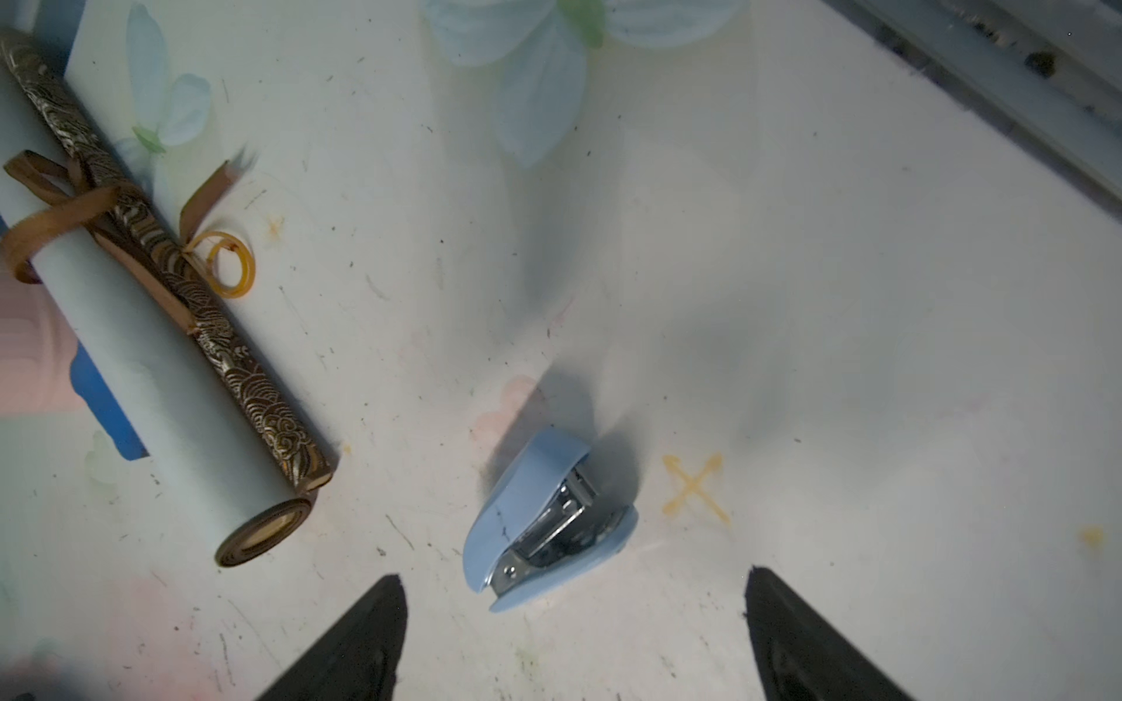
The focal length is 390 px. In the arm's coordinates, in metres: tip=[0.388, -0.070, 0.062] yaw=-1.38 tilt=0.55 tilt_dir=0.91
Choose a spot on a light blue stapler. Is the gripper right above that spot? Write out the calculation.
Light blue stapler: at (532, 544)
Where the gripper would land: (599, 538)
Gap right in the image ≈ -0.025 m
Gap up in the image ≈ -0.007 m
Image right, in the arm's axes = (cos(yaw), sin(yaw)) = (cos(-1.38), sin(-1.38)) = (0.190, -0.982)
Image up, in the arm's axes = (-sin(yaw), cos(yaw)) = (0.982, 0.190)
Move = gap right × image right + gap up × image up = -0.025 × (0.190, -0.982) + (-0.007) × (0.982, 0.190) = (-0.012, 0.023) m
Target = tip + move = (0.388, -0.070) + (-0.012, 0.023) = (0.376, -0.047) m
Distance to move = √((-0.012)² + 0.023²) = 0.026 m
Lined up (within 0.02 m)? 0.026 ≥ 0.02, so no
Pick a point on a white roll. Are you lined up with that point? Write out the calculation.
White roll: at (216, 465)
Where the gripper would land: (599, 538)
Gap right in the image ≈ -0.166 m
Gap up in the image ≈ 0.007 m
Image right, in the arm's axes = (cos(yaw), sin(yaw)) = (cos(-1.38), sin(-1.38)) = (0.190, -0.982)
Image up, in the arm's axes = (-sin(yaw), cos(yaw)) = (0.982, 0.190)
Move = gap right × image right + gap up × image up = -0.166 × (0.190, -0.982) + 0.007 × (0.982, 0.190) = (-0.025, 0.164) m
Target = tip + move = (0.388, -0.070) + (-0.025, 0.164) = (0.363, 0.094) m
Distance to move = √((-0.025)² + 0.164²) = 0.166 m
Lined up (within 0.02 m)? 0.166 ≥ 0.02, so no
